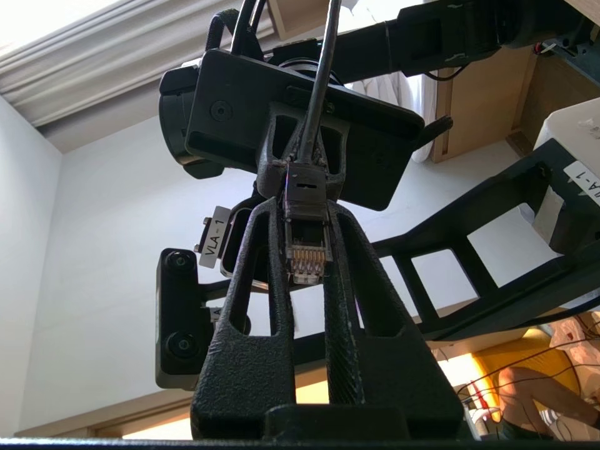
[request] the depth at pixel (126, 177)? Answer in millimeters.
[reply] Around 2473 millimeters.
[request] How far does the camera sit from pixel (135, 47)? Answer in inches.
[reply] Estimated at 93.5 inches.
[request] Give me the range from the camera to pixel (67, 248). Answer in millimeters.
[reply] 2272 millimeters.
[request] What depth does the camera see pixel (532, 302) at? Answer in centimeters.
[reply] About 26.1 centimeters.
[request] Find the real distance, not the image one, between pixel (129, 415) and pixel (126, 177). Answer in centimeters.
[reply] I'd say 146.0 centimeters.
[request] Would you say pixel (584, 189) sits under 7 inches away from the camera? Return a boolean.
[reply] False
